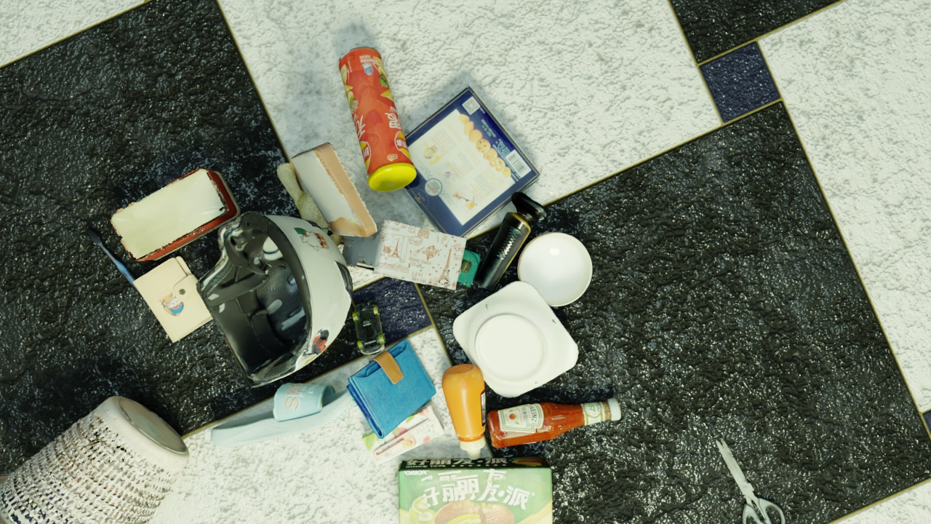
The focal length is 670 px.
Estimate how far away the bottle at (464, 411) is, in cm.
104.5
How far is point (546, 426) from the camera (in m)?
1.014
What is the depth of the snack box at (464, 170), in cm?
104.6
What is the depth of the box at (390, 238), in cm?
94.7
